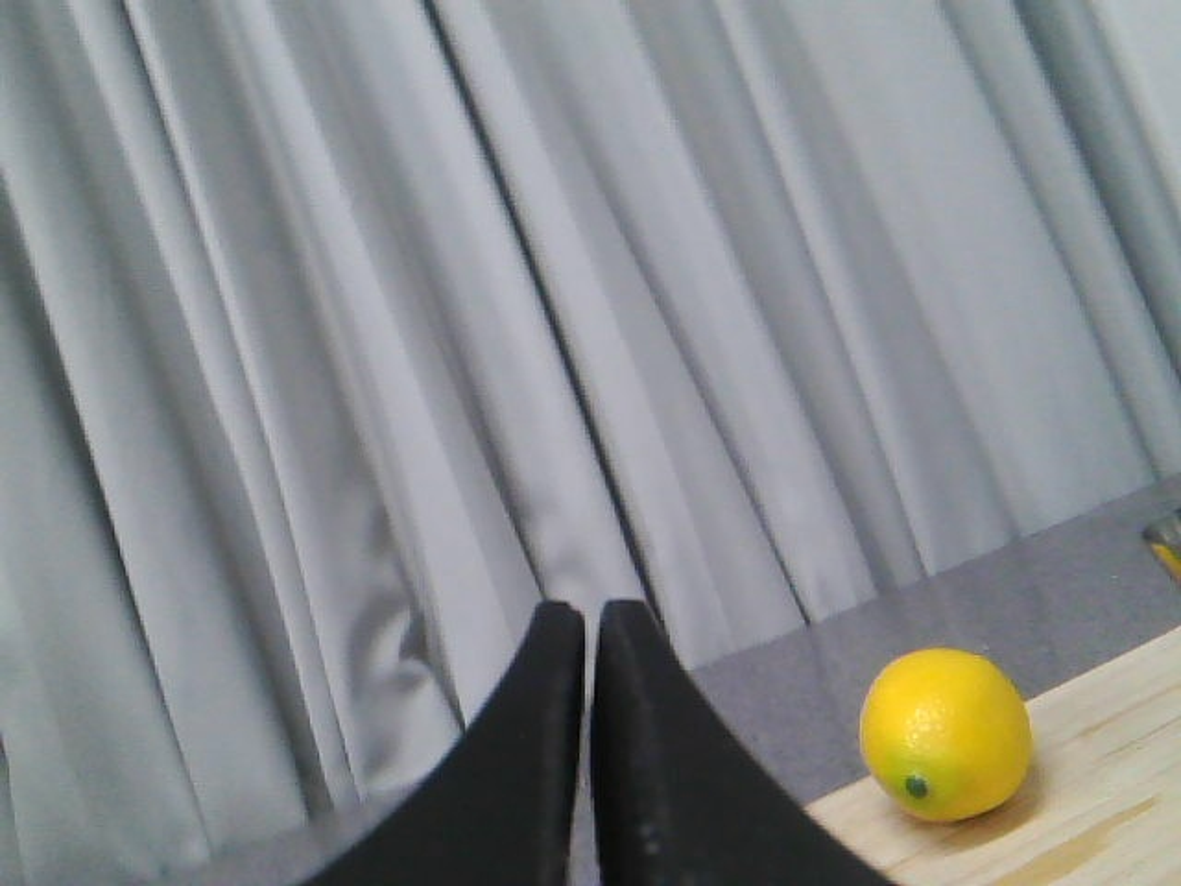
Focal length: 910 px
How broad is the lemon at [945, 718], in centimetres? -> 6.9cm
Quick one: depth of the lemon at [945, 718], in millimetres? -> 360mm
